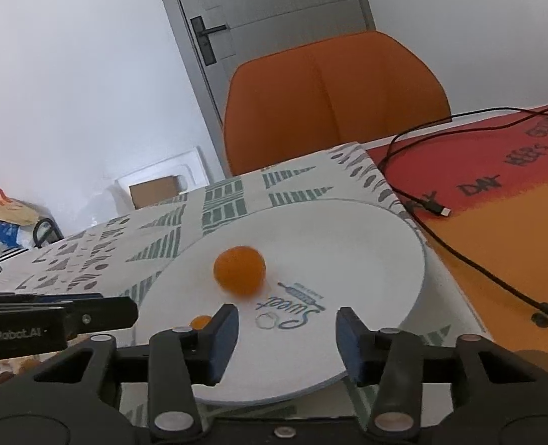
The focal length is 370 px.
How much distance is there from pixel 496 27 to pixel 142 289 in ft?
3.16

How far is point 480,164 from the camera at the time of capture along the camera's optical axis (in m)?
0.39

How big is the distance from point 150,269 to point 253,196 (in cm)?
16.3

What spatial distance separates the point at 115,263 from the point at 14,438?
1.362 ft

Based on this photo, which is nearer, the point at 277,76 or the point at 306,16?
the point at 277,76

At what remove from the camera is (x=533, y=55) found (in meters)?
0.63

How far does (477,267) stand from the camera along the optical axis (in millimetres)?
241

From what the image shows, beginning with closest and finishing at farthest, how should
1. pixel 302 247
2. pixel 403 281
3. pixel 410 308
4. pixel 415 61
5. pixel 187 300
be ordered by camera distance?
pixel 410 308, pixel 403 281, pixel 187 300, pixel 302 247, pixel 415 61

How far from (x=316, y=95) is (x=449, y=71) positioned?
23.74 inches

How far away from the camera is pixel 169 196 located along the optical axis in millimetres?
1781

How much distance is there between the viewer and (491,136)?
0.45 m

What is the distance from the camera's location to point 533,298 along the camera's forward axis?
0.677 ft

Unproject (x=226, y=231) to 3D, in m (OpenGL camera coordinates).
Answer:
(-0.043, -0.008, -0.338)

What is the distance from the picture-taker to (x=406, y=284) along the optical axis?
21.1cm

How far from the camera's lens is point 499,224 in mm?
286

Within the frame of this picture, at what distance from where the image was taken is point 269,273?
1.026ft

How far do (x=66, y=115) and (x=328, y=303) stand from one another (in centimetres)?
183.5

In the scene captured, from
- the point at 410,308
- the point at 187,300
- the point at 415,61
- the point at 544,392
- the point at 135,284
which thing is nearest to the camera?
the point at 544,392

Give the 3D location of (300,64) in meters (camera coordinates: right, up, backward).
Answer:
(0.056, 0.348, -0.776)

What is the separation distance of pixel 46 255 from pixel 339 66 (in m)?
0.70

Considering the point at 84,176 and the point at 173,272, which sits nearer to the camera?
the point at 173,272

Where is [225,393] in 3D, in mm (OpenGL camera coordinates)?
(-26, -91, -184)

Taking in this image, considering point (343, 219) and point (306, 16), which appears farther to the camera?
point (306, 16)
